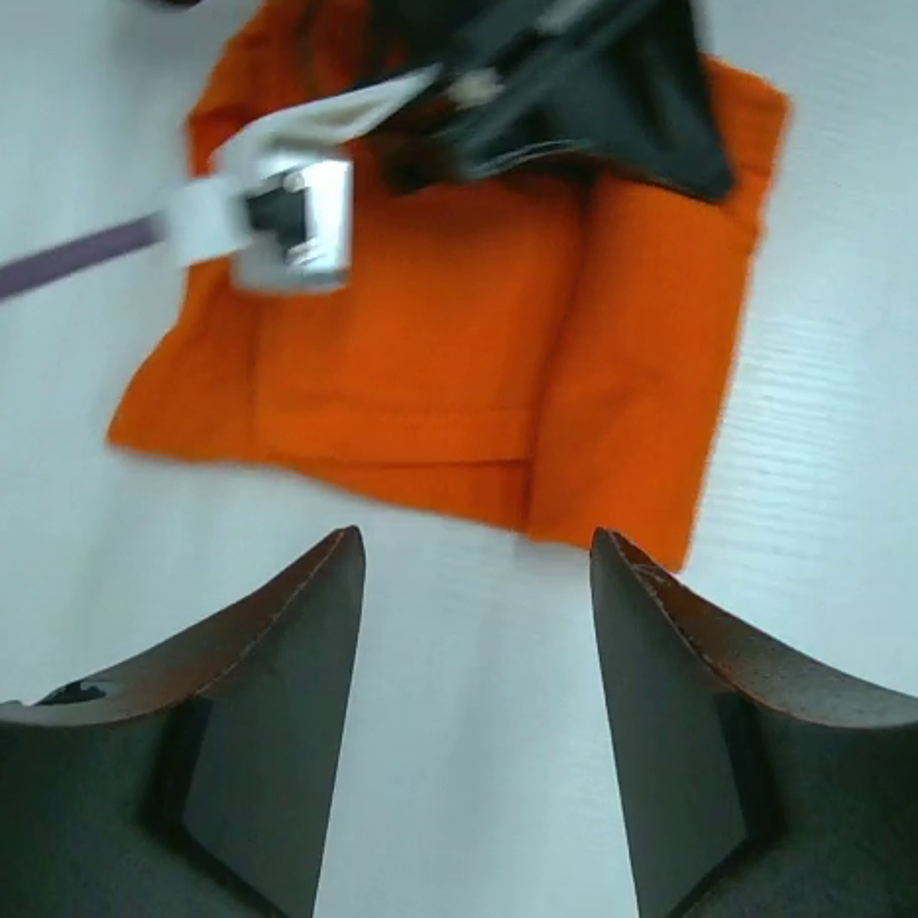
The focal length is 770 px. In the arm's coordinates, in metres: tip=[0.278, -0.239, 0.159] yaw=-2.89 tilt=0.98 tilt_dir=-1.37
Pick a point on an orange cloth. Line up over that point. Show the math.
Orange cloth: at (516, 366)
Going straight down, the gripper lands at: (457, 538)
Error right in the picture ≈ 0.022 m
Error up in the picture ≈ 0.063 m
Picture right, in the arm's axes = (cos(yaw), sin(yaw)) = (cos(-2.89), sin(-2.89)) = (-0.969, -0.249)
Picture up, in the arm's axes = (-sin(yaw), cos(yaw)) = (0.249, -0.969)
Move = error right · picture right + error up · picture up = 0.022 · (-0.969, -0.249) + 0.063 · (0.249, -0.969) = (-0.006, -0.067) m
Goal = tip + move = (0.278, -0.239) + (-0.006, -0.067) = (0.272, -0.306) m
Distance to move = √((-0.006)² + (-0.067)²) = 0.067 m
Lined up before moving (within 0.02 m)? 0.067 ≥ 0.02, so no
